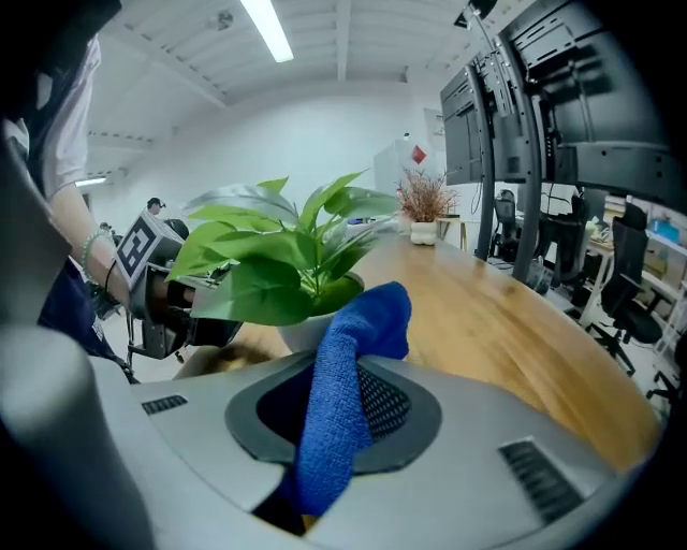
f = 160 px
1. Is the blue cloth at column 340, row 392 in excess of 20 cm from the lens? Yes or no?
no
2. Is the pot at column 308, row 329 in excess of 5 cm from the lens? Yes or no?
yes
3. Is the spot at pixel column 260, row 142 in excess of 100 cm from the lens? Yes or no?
yes
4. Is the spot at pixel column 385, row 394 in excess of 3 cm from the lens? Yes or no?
yes
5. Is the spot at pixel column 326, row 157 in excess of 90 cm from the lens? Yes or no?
yes
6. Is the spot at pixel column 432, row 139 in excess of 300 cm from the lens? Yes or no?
no
